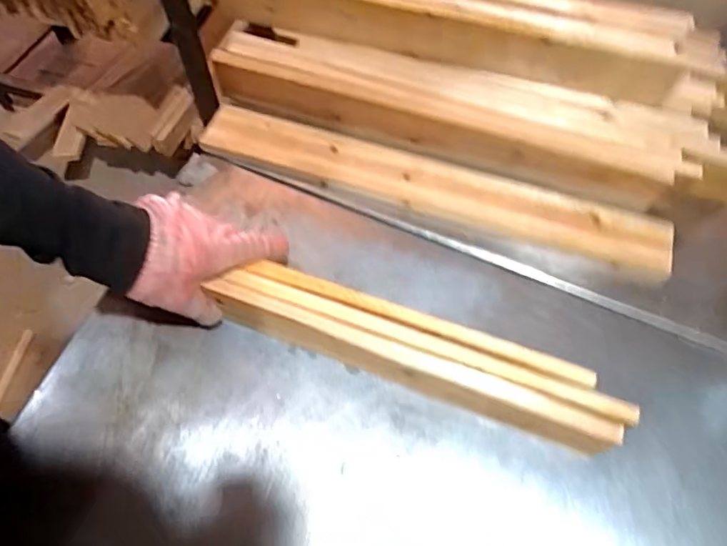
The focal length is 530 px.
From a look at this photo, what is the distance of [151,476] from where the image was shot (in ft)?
1.430

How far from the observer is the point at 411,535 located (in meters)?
0.419

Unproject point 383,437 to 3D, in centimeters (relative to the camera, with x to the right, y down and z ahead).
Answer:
(1.7, 14.0, 45.0)

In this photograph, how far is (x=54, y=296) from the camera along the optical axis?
133.7cm

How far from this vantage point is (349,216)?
1.790 feet

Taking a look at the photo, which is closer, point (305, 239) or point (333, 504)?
point (333, 504)

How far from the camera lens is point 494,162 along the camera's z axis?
56.1cm

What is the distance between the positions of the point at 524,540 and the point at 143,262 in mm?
368

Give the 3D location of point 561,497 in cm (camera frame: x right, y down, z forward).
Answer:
(16.2, 18.3, 43.2)

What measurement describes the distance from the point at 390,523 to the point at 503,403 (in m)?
0.132

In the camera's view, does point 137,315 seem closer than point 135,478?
No

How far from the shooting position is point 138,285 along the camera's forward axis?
40.2 centimetres

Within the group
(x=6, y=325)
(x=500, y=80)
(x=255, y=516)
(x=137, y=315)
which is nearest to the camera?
(x=255, y=516)

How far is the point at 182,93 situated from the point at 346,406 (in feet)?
3.654

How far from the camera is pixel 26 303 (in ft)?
4.331

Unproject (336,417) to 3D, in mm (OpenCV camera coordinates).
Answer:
(-23, 125, 457)

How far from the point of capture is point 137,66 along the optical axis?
1.358 m

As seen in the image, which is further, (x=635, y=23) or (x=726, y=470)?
(x=635, y=23)

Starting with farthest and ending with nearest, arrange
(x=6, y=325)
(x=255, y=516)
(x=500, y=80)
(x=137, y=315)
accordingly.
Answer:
(x=6, y=325)
(x=500, y=80)
(x=137, y=315)
(x=255, y=516)

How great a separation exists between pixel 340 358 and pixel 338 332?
52 mm

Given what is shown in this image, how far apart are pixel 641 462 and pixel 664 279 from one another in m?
0.180

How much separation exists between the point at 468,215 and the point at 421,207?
0.163 ft

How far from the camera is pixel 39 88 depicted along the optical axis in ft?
4.667
